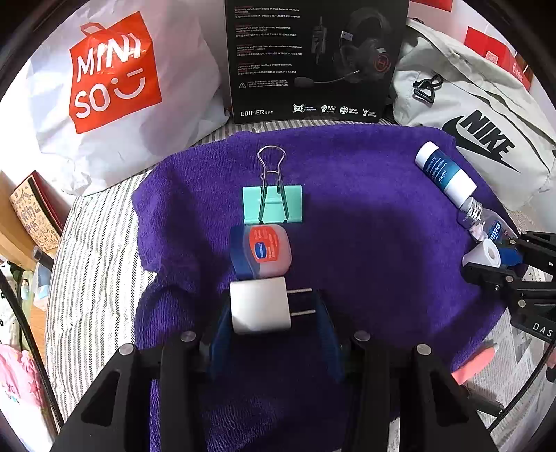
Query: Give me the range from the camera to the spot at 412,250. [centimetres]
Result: Roughly 14.2 cm.
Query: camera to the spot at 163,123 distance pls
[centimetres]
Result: Roughly 15.1 cm.
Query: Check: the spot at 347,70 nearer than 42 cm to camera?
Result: Yes.
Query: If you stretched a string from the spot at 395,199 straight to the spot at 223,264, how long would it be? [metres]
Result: Roughly 0.154 m.
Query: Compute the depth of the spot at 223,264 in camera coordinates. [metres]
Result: Roughly 0.134 m.
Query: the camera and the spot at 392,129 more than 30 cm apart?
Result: No.
